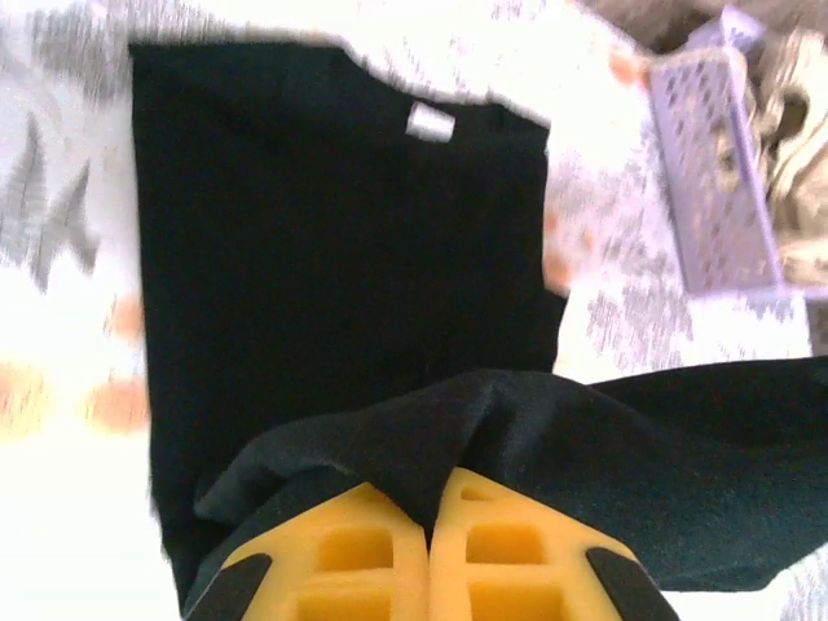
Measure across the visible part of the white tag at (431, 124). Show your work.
Physical span ≈ 3.3 cm
Endpoints: (408, 116), (452, 132)
Apparent span = √((452 - 408)² + (132 - 116)²) = 47 px
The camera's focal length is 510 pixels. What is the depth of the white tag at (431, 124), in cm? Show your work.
Distance from the camera = focal length · physical span / apparent span = 510 · 3.3 / 47 = 35.8 cm
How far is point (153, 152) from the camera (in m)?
0.24
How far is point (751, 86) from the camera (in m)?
0.46
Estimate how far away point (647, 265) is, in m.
0.45
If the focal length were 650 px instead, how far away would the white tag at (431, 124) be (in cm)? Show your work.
Distance from the camera = focal length · physical span / apparent span = 650 · 3.3 / 47 = 45.6 cm
